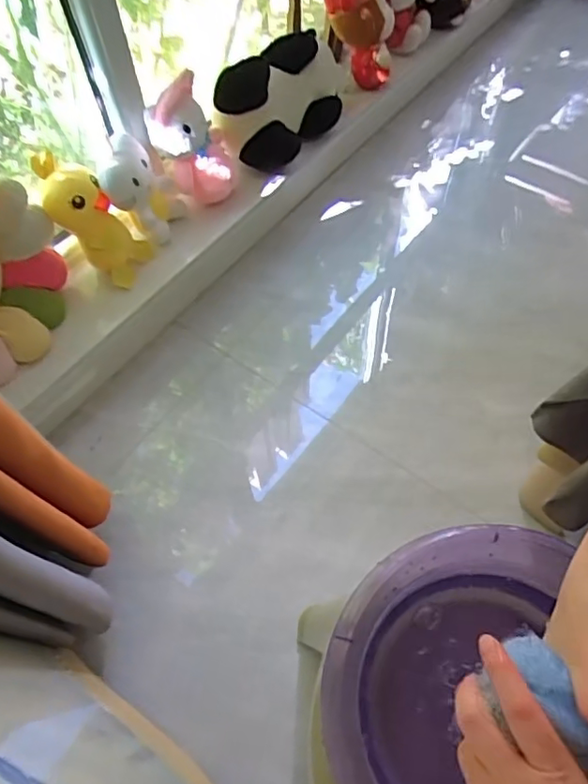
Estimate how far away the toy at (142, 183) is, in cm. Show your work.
Edges: (111, 136), (173, 219)
True size ≈ 20.0 cm
Apparent size = √((173 − 111)² + (219 − 136)²) = 104 px
Focal length ≈ 580 px
Distance from the camera = focal length × true size ÷ apparent size = 580 × 20.0 ÷ 104 = 111.5 cm
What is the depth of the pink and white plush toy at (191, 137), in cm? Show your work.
Edges: (164, 89), (216, 204)
True size ≈ 24.7 cm
Apparent size = √((216 − 164)² + (204 − 89)²) = 126 px
Distance from the camera = focal length × true size ÷ apparent size = 580 × 24.7 ÷ 126 = 113.7 cm
